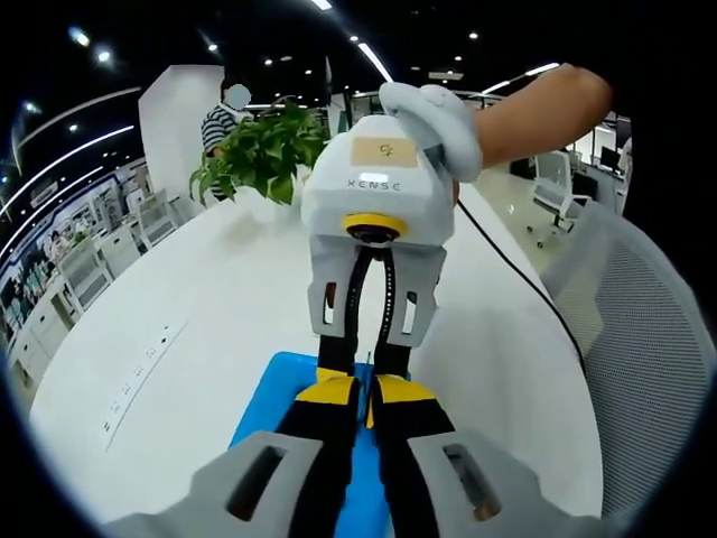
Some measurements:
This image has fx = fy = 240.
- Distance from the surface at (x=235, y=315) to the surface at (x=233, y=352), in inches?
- 3.0 inches
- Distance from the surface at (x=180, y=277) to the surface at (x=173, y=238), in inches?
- 17.1 inches
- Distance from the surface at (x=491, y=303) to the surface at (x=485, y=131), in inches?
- 8.7 inches
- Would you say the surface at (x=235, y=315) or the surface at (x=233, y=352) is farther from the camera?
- the surface at (x=235, y=315)
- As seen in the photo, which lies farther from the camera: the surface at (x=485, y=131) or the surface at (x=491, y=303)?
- the surface at (x=491, y=303)
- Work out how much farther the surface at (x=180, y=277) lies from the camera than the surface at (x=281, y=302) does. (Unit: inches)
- 3.8 inches
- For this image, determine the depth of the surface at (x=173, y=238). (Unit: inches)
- 27.5 inches
